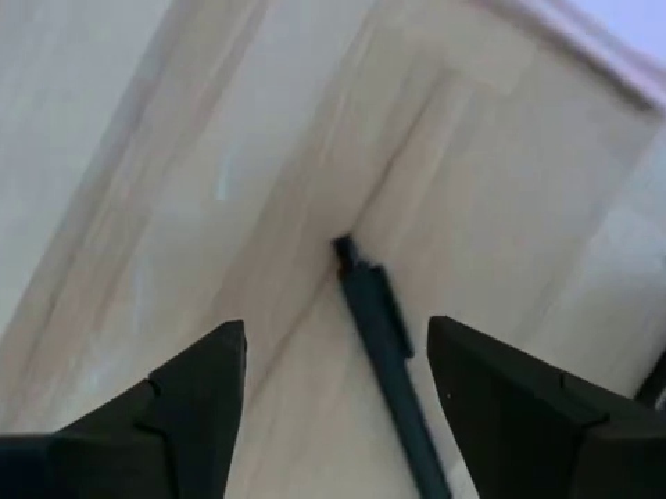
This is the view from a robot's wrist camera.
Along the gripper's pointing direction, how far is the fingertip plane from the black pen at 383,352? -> 2.0cm
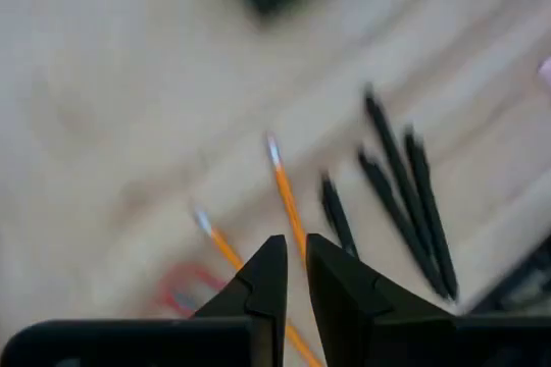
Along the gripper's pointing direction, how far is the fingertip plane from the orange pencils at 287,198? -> 14.0cm
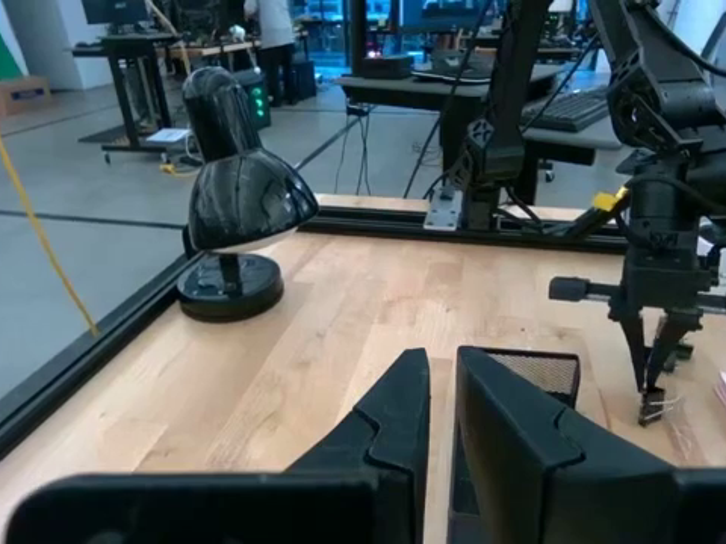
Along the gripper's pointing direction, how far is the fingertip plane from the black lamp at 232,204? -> 34.6cm
